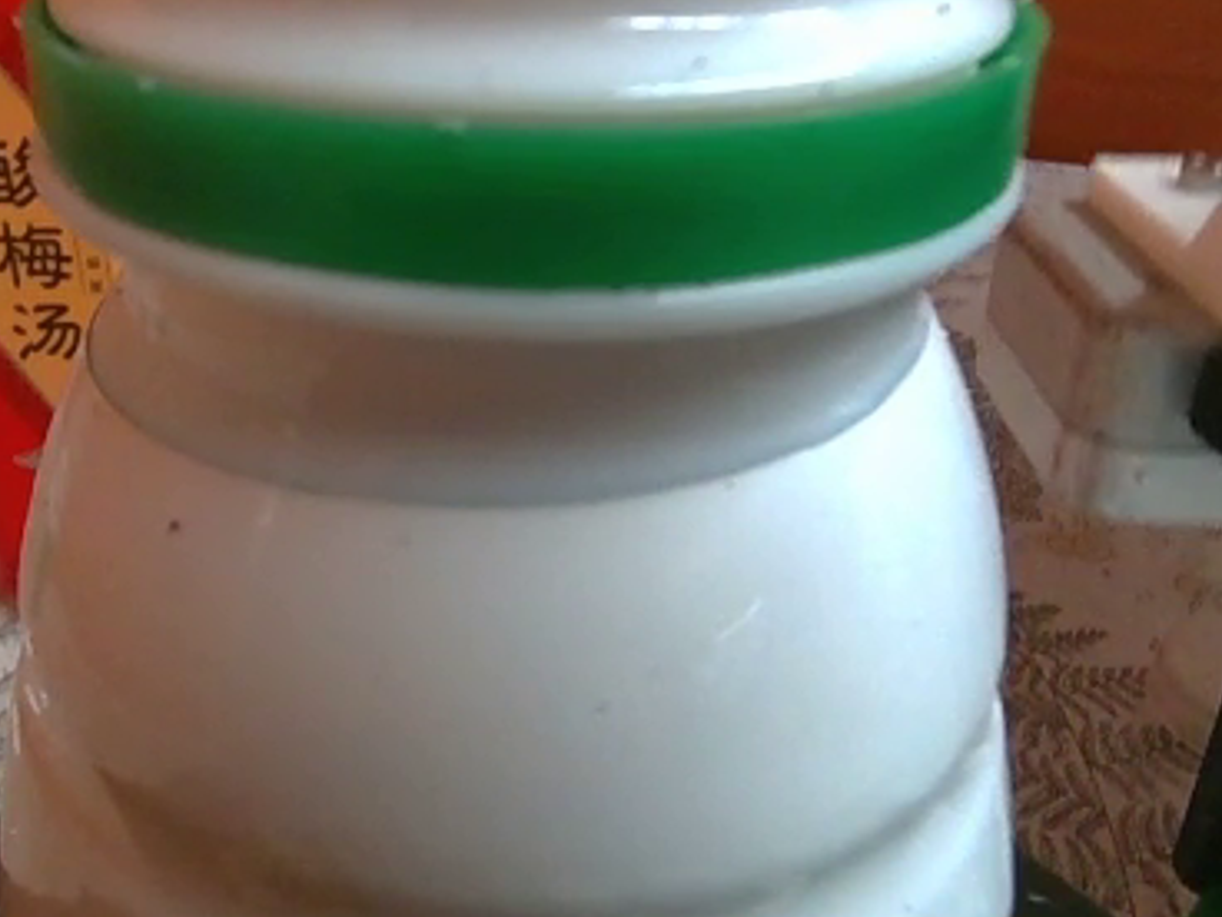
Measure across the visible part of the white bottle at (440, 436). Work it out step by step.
True size ≈ 5.0 cm
Opposite edges: (57, 423), (980, 455)
Size in pixels = √((980 − 57)² + (455 − 423)²) = 924 px
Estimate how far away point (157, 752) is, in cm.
6.2
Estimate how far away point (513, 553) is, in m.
0.058
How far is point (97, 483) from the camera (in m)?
0.067
